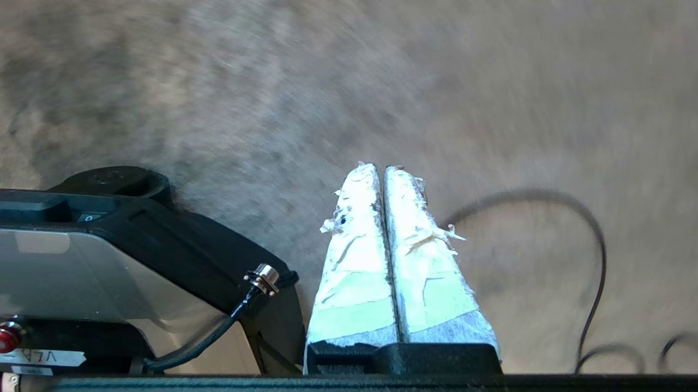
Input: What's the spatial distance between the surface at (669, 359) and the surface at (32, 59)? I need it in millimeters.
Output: They're about 1131 millimetres apart.
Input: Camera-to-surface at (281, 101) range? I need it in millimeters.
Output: Approximately 470 millimetres.
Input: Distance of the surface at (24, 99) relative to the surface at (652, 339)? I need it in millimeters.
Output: The distance is about 1071 millimetres.
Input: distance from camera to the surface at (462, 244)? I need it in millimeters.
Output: The camera is 550 millimetres from the surface at (462, 244).
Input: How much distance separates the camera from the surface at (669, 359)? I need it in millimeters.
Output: That's 640 millimetres.
